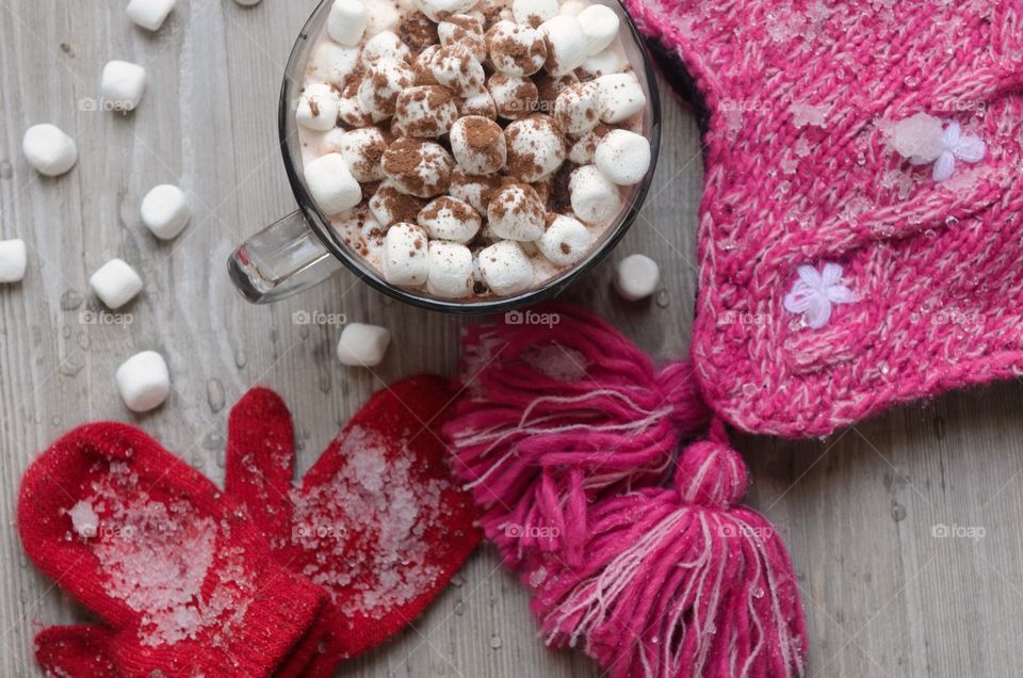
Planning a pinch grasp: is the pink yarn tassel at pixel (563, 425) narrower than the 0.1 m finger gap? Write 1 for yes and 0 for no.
1

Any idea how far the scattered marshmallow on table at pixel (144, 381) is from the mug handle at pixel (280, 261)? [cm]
6.6 cm

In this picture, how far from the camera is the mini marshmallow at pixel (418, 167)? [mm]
377 mm

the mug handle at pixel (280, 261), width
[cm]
2.6 cm

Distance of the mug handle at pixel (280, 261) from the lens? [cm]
40.7 cm

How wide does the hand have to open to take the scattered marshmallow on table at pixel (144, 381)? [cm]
1.7 cm

